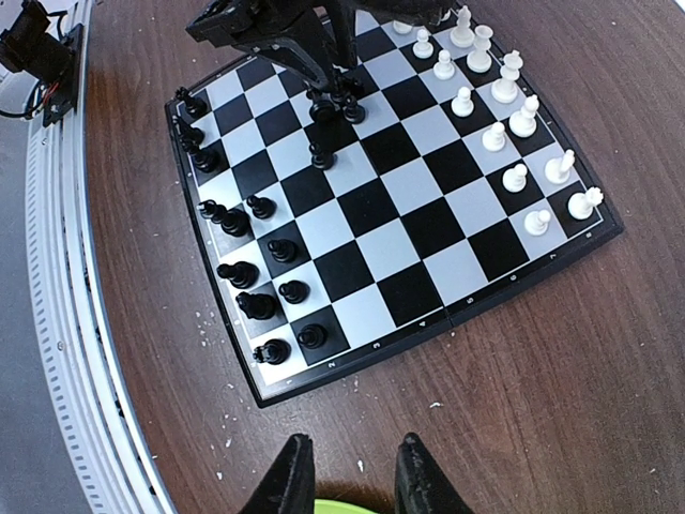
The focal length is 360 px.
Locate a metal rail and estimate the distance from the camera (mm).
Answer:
(64,321), 295 mm

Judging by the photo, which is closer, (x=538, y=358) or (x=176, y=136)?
(x=538, y=358)

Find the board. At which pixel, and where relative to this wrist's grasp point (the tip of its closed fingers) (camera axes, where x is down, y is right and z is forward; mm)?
[428, 214], offset (-80, 50, 138)

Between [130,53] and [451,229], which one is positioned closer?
[451,229]

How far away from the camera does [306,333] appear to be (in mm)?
223

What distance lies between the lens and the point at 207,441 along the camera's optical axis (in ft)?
0.821

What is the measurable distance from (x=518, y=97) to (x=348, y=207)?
151 mm

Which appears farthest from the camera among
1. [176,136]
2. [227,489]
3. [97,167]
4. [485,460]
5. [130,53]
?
[130,53]

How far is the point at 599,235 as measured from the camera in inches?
8.08

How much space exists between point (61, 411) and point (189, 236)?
0.256 m

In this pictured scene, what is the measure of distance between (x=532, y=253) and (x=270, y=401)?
19.9 centimetres

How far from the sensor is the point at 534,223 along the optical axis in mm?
208

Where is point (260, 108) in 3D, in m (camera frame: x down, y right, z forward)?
(-0.116, -0.070, 0.270)

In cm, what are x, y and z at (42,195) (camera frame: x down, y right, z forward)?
(-7.3, -38.1, 33.7)

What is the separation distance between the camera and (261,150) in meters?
0.262

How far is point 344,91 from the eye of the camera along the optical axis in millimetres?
250

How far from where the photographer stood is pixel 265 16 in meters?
0.159

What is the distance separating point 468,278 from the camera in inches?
8.62

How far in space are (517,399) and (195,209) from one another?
27.4 centimetres
